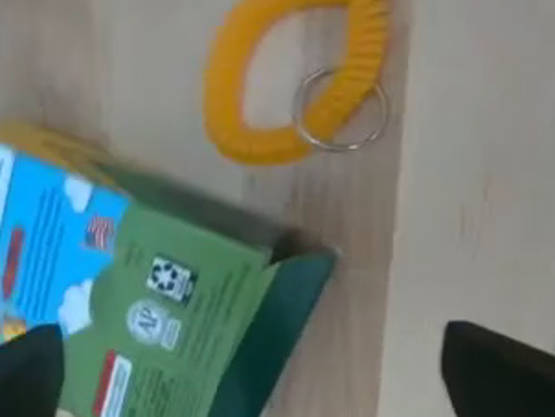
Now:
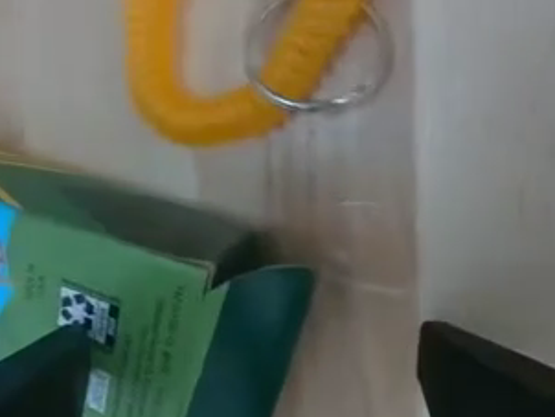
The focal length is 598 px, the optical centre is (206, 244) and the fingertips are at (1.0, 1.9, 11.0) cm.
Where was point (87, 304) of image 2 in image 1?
[173, 271]
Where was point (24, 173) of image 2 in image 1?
[129, 174]
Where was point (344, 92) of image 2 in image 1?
[356, 142]
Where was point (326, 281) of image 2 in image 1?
[334, 266]
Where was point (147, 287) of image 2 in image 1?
[221, 262]
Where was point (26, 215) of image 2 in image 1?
[137, 205]
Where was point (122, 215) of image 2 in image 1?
[198, 209]
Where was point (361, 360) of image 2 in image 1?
[346, 320]
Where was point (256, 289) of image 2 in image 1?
[297, 268]
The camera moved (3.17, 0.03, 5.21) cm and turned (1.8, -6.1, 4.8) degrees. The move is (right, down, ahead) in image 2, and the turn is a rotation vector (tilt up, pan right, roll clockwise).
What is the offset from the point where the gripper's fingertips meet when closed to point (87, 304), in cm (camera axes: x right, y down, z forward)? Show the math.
Match in image 1: (173, 271)
Lens distortion: small
Corrected for the turn = (173, 271) rotated by (-1.8, 6.1, -4.8) degrees = (240, 290)
Shift in x = 240 − 87 = 153 px
Pixels from centre = 240 − 206 = 34 px
Depth = (focal length × move right − pixels from centre × move ahead) / shift = (598 × 3.17 − 34 × 5.21) / 153 = (1895.66 − 177.14) / 153 = 1718.52 / 153 = 11.2 cm
Right of the camera = (x − centre x) × depth / focal length = (87 − 206) × 11.2 / 598 = -2.2 cm
Down from the camera = (y − centre y) × depth / focal length = (304 − 244) × 11.2 / 598 = 1.1 cm
Offset = (right, down, depth) − fingertips = (-2.2, 1.1, 11.2) − (1.0, 1.9, 11.0) = (-3.2, -0.8, 0.2) cm
Would the fingertips close on that exact spot? maybe
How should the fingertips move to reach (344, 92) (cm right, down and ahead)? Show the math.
Match in image 1: (356, 142)
Lens distortion: small
Corrected for the turn = (356, 142) rotated by (-1.8, 6.1, -4.8) degrees = (416, 143)
Shift in x = 416 − 344 = 72 px
Pixels from centre = 416 − 206 = 210 px
Depth = (focal length × move right − pixels from centre × move ahead) / shift = (598 × 3.17 − 210 × 5.21) / 72 = (1895.66 − 1094.1) / 72 = 801.56 / 72 = 11.1 cm
Right of the camera = (x − centre x) × depth / focal length = (344 − 206) × 11.1 / 598 = 2.6 cm
Down from the camera = (y − centre y) × depth / focal length = (92 − 244) × 11.1 / 598 = -2.8 cm
Offset = (right, down, depth) − fingertips = (2.6, -2.8, 11.1) − (1.0, 1.9, 11.0) = (1.6, -4.7, 0.1) cm
Would the fingertips close on that exact spot? no
